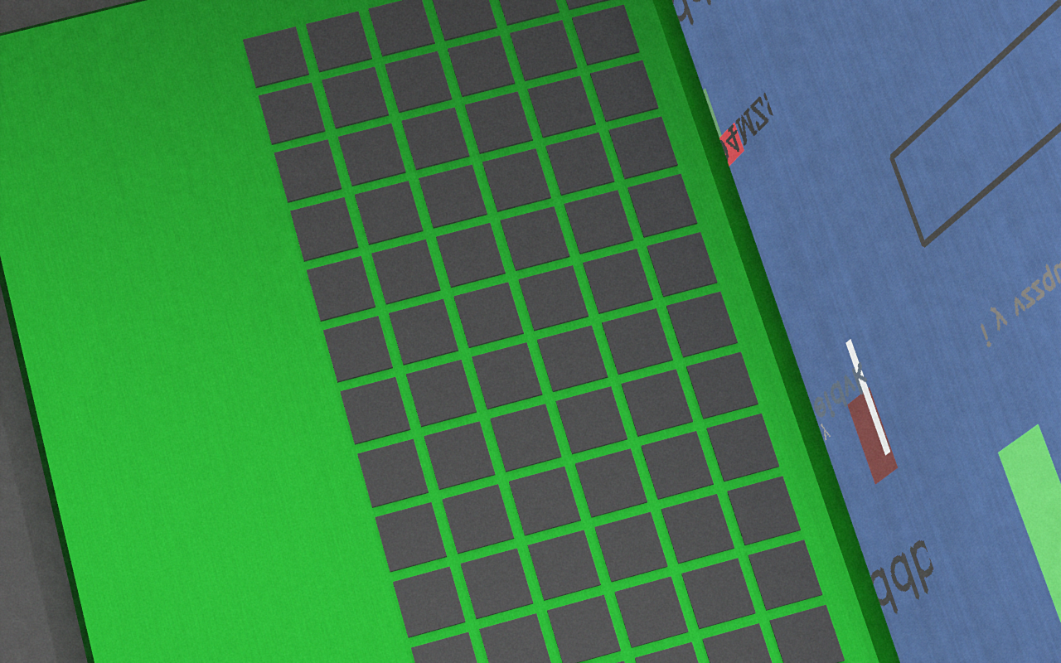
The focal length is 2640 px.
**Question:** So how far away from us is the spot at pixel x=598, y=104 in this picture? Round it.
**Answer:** 0.77 m

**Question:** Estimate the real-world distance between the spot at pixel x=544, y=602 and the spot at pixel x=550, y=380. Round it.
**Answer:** 0.06 m

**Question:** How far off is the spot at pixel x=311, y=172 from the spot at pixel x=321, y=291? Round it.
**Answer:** 0.04 m

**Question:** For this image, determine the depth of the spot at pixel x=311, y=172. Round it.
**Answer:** 0.76 m

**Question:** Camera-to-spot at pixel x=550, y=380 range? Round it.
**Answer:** 0.74 m

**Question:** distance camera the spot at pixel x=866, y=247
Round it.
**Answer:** 0.70 m

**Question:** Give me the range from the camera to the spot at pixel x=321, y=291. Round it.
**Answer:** 0.75 m

